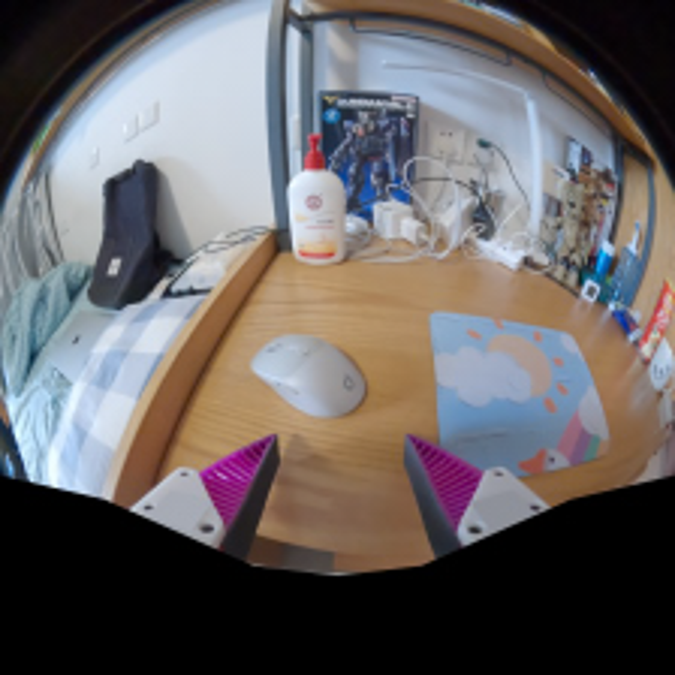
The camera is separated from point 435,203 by 52.4cm.
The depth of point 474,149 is 40.6cm.
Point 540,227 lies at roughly 43.0cm from the camera.
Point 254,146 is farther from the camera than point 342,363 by 25.8cm.
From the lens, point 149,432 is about 17.7cm away.
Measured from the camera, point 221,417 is 22.2cm away.
